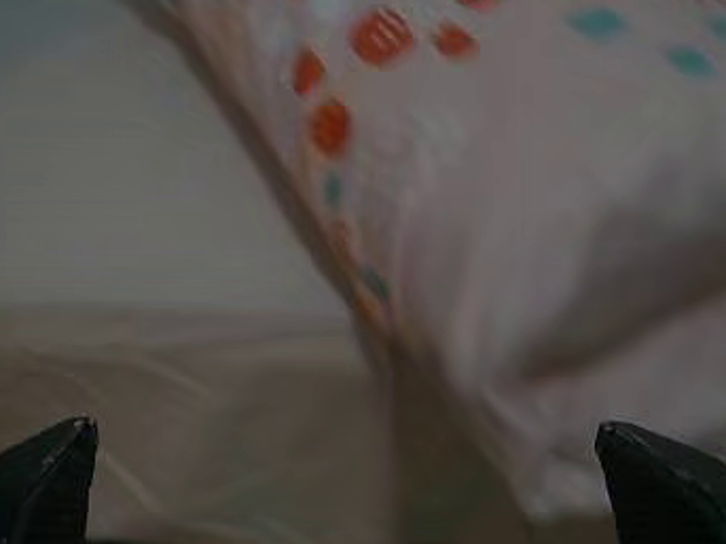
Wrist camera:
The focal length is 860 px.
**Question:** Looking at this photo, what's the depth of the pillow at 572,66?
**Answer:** Roughly 42.8 centimeters

